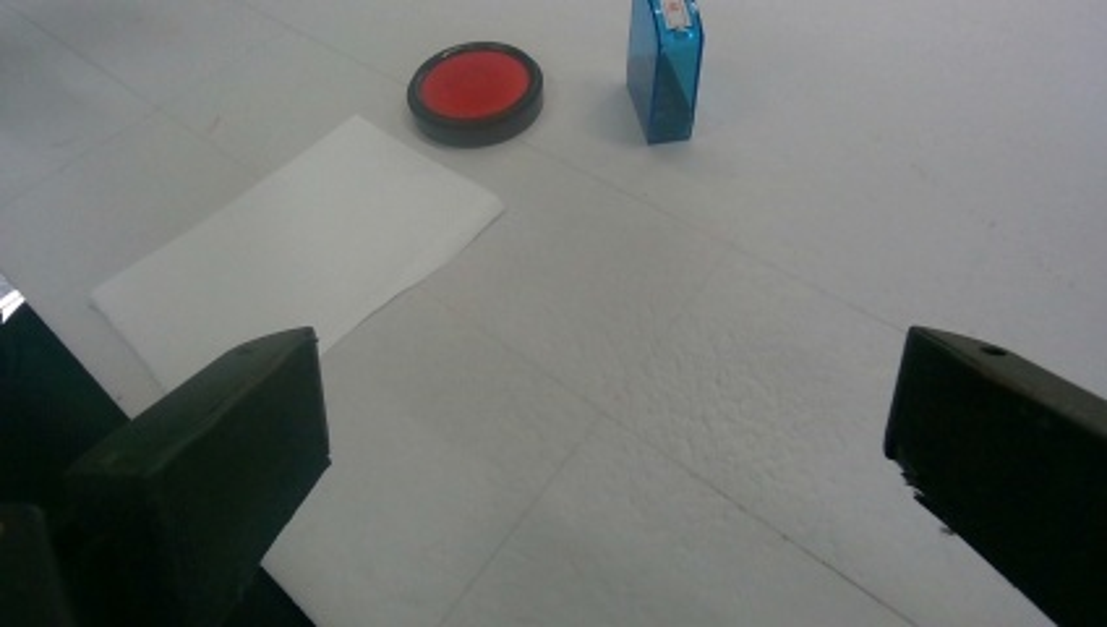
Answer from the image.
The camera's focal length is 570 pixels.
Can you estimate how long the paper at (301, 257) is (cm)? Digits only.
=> 15.1
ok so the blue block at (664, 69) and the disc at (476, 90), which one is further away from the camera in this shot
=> disc
